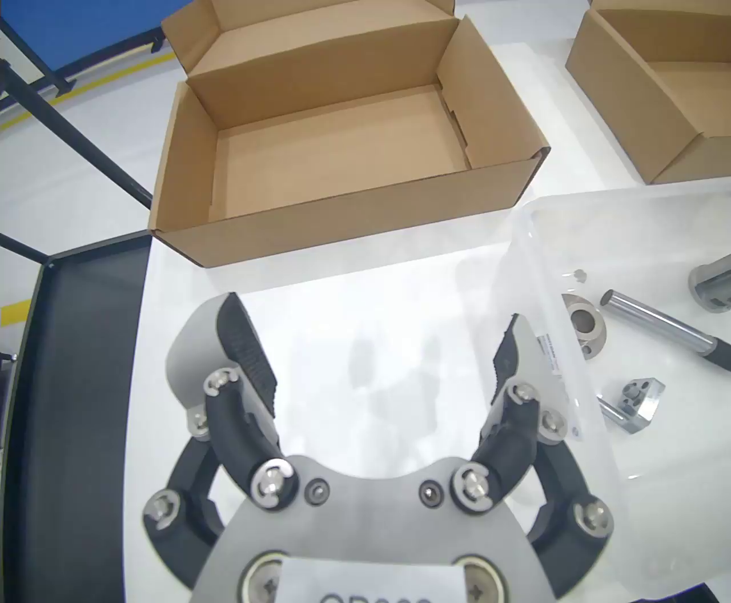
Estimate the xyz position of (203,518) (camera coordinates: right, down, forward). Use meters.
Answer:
(-0.041, 0.059, 0.071)

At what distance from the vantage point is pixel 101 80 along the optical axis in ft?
4.05

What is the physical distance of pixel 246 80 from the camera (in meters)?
0.29

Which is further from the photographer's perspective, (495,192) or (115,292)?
(115,292)

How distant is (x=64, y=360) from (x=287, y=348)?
17.44 inches

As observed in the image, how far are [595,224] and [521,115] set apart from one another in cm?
11.1

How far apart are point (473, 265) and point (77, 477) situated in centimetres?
53.6

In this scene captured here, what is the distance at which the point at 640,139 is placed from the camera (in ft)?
0.82

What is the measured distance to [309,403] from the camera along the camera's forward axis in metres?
0.23

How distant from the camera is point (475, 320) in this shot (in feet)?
0.77

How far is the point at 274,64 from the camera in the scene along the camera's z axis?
284 millimetres

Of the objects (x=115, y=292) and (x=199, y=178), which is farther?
(x=115, y=292)

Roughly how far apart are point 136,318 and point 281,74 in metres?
0.40

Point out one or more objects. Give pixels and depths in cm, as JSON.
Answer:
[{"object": "flange", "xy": [585, 328], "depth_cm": 20.9}, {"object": "black bin", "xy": [69, 371], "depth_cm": 39.9}]

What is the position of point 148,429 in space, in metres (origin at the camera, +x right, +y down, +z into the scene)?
(-0.181, 0.113, 0.234)

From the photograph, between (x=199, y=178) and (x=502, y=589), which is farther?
(x=199, y=178)

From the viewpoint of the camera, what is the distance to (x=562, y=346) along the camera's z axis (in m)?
0.14

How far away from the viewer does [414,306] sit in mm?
244
